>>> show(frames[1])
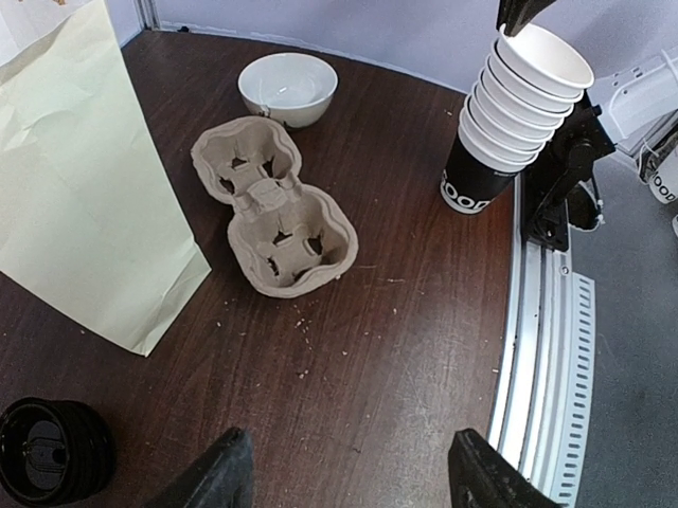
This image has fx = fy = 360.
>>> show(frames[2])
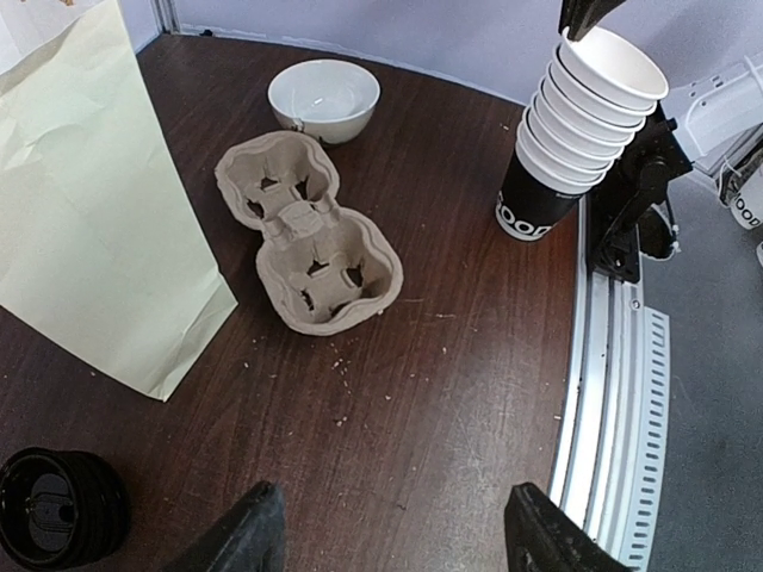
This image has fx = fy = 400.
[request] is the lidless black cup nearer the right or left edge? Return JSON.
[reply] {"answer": "left"}
